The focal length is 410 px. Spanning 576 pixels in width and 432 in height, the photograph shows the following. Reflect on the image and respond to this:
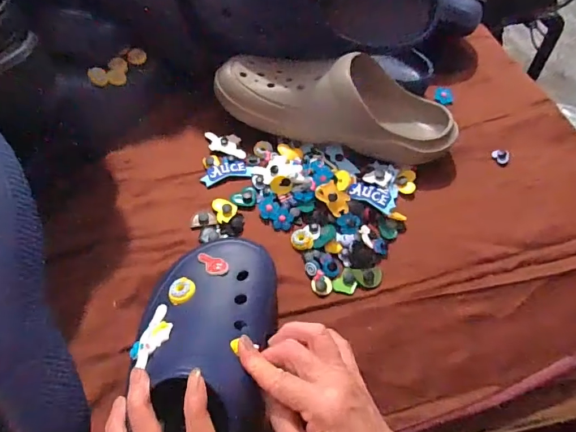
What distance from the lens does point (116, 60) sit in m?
0.462

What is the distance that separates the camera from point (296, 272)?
0.442 m

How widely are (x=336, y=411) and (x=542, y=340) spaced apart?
0.258 metres

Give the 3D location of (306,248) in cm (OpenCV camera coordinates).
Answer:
(1.8, 3.5, 45.4)

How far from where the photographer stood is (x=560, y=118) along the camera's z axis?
57.9 cm

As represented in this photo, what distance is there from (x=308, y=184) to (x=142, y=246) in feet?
0.650

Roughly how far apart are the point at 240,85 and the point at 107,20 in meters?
0.169

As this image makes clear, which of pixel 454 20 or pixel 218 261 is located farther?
pixel 454 20

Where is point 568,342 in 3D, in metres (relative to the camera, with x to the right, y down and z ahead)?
(0.257, 0.116, 0.429)

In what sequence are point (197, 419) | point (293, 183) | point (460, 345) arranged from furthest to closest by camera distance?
point (293, 183), point (460, 345), point (197, 419)

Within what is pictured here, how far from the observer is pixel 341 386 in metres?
0.300

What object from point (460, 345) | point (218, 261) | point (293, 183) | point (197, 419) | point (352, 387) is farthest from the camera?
point (293, 183)

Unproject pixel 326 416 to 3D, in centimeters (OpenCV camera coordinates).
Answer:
(2.4, 13.0, 28.2)

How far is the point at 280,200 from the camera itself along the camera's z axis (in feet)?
1.567

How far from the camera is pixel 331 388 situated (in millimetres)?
297

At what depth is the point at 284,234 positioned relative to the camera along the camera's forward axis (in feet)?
1.532

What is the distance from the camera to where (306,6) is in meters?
0.463

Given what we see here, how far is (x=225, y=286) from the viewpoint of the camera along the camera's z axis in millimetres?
367

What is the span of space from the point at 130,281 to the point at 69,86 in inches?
9.01

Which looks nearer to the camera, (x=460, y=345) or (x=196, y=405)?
(x=196, y=405)

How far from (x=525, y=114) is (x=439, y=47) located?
149 mm

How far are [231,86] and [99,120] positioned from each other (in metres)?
0.166

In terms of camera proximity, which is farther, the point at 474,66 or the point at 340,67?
the point at 474,66
